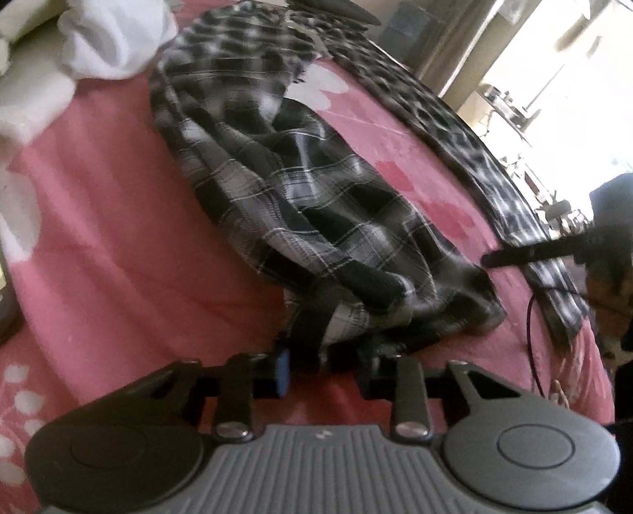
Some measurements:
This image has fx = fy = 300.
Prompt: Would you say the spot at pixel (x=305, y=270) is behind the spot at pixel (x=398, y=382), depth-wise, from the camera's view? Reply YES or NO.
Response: YES

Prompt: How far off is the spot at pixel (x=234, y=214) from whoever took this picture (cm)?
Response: Around 14.9 cm.

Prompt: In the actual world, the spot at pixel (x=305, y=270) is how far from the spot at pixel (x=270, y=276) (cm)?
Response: roughly 1.8 cm

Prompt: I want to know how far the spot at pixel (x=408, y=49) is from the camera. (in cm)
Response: Estimated at 149.5 cm.

